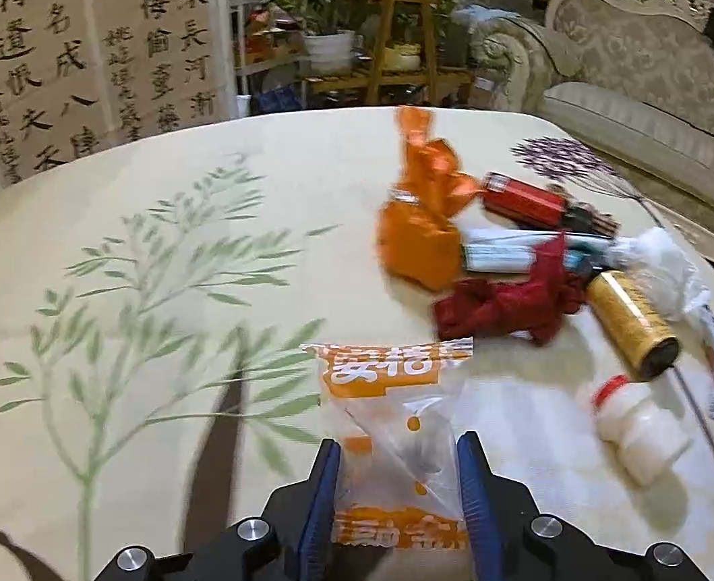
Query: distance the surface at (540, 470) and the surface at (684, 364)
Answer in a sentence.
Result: They're about 0.104 m apart.
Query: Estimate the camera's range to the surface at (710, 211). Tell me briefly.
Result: About 1.103 m from the camera.
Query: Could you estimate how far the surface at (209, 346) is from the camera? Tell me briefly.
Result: About 0.169 m.
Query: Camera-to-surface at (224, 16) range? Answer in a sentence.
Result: The surface at (224, 16) sits about 0.831 m away.
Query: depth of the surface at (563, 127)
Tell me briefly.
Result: Depth: 1.353 m.
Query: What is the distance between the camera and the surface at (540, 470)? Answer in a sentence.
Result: Its depth is about 0.122 m.
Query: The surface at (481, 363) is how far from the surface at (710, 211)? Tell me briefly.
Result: Straight line: 1.606 m.
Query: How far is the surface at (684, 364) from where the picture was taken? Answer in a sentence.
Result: The surface at (684, 364) sits about 0.151 m away.
